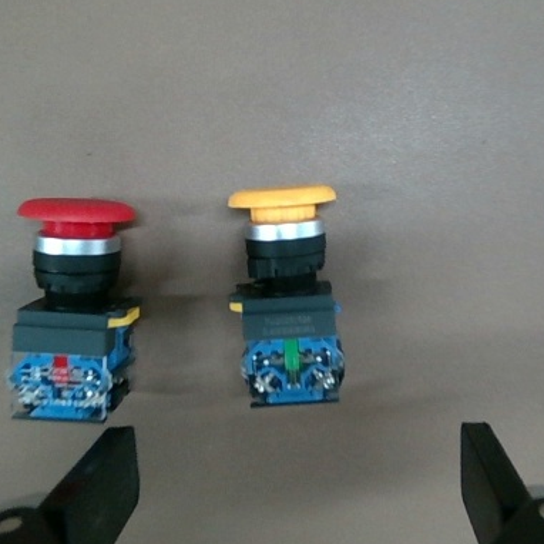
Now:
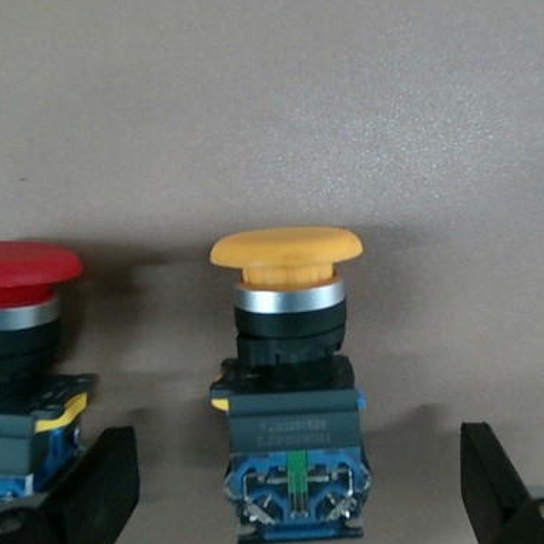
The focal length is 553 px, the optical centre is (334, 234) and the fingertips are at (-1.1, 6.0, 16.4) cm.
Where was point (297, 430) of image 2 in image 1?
[291, 323]
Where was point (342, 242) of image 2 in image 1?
[321, 190]
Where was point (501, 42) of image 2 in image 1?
[441, 46]
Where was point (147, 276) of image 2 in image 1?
[181, 223]
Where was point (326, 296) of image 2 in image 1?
[310, 229]
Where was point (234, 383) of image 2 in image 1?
[245, 293]
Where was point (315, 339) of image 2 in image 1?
[302, 259]
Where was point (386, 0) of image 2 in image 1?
[354, 17]
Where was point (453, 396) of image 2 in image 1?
[410, 312]
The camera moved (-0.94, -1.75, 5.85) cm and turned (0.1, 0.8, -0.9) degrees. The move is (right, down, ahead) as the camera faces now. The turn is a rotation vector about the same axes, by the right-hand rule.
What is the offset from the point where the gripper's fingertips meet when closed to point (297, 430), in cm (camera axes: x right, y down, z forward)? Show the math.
Same point in image 1: (291, 323)
Lens distortion: small
Without the rotation = (291, 323) rotated by (-0.1, -0.8, 0.9) degrees = (282, 323)
Disparity in y = 323 - 430 = -107 px
Pixels from centre = 323 - 234 = 89 px
Depth = (focal length * move down - pixels from centre * move ahead) / disparity = (553 * (-1.75) - 89 * 5.85) / (-107) = (-967.75 - 520.65) / (-107) = -1488.4 / (-107) = 13.9 cm
Right of the camera = (x - centre x) * depth / focal length = (297 - 334) * 13.9 / 553 = -0.9 cm
Down from the camera = (y - centre y) * depth / focal length = (430 - 234) * 13.9 / 553 = 4.9 cm
Offset = (right, down, depth) - fingertips = (-0.9, 4.9, 13.9) - (-1.1, 6.0, 16.4) = (0.2, -1.1, -2.5) cm
Would closing now pinch that exact spot? maybe
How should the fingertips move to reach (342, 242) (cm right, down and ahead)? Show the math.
Same point in image 1: (321, 190)
Lens distortion: small
Without the rotation = (321, 190) rotated by (-0.1, -0.8, 0.9) degrees = (314, 191)
Disparity in y = 191 - 242 = -51 px
Pixels from centre = 191 - 234 = -43 px
Depth = (focal length * move down - pixels from centre * move ahead) / disparity = (553 * (-1.75) - (-43) * 5.85) / (-51) = (-967.75 - (-251.55)) / (-51) = -716.2 / (-51) = 14.0 cm
Right of the camera = (x - centre x) * depth / focal length = (342 - 334) * 14.0 / 553 = 0.2 cm
Down from the camera = (y - centre y) * depth / focal length = (242 - 234) * 14.0 / 553 = 0.2 cm
Offset = (right, down, depth) - fingertips = (0.2, 0.2, 14.0) - (-1.1, 6.0, 16.4) = (1.3, -5.8, -2.4) cm
Would closing now pinch that exact spot? no
